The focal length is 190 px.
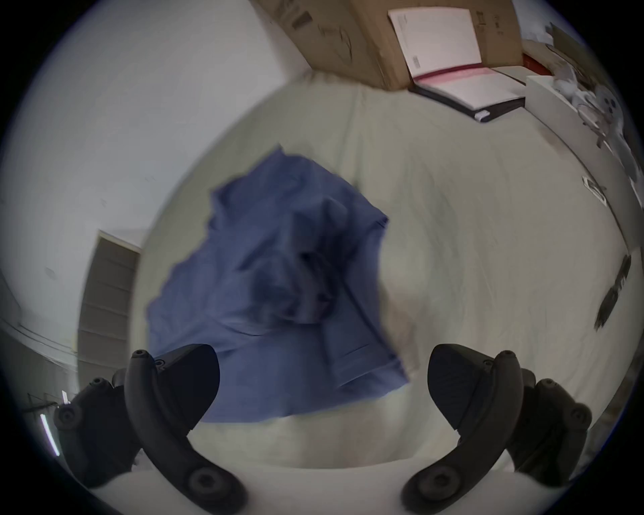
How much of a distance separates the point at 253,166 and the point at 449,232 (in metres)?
0.32

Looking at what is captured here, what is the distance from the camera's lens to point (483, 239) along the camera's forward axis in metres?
0.12

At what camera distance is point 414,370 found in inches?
4.50

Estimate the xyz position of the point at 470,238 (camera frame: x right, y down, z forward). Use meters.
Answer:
(0.122, -0.016, 0.124)

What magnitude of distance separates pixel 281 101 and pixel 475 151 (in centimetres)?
48.5

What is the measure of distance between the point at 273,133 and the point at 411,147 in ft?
0.91

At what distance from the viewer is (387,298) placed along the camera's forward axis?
142 mm

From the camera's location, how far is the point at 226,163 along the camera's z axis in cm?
37.7

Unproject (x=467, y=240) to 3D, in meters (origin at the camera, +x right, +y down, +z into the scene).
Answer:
(0.118, -0.014, 0.125)

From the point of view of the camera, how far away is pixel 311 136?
0.26 metres

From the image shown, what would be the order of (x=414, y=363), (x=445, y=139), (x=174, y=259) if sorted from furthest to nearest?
1. (x=174, y=259)
2. (x=445, y=139)
3. (x=414, y=363)

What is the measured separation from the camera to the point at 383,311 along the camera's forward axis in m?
0.14

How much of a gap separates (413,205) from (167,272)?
48.4 centimetres

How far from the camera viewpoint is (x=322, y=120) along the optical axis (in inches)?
10.50

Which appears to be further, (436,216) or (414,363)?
(436,216)

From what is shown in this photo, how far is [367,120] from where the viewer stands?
0.22 metres

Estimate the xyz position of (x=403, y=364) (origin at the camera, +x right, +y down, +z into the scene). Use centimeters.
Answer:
(6.1, 8.0, 12.0)

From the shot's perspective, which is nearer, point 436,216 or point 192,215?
point 436,216

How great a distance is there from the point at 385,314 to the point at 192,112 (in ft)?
3.06

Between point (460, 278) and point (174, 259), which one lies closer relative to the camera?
point (460, 278)

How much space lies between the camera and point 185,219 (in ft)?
1.27

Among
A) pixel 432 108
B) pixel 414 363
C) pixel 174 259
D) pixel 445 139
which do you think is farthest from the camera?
pixel 174 259

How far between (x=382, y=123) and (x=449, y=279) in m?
0.21
